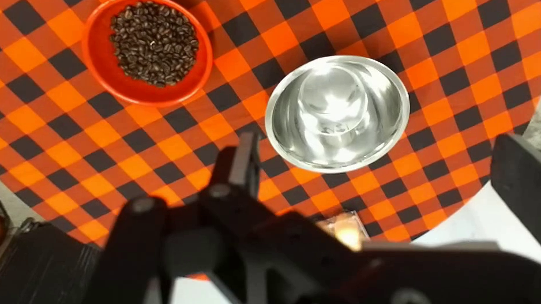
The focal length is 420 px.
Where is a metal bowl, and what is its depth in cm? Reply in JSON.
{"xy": [338, 104], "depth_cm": 65.4}
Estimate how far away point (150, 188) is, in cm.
74.3
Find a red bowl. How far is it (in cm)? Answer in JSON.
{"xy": [133, 90], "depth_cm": 61.5}
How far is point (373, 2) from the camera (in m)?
0.575
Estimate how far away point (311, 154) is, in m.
0.654
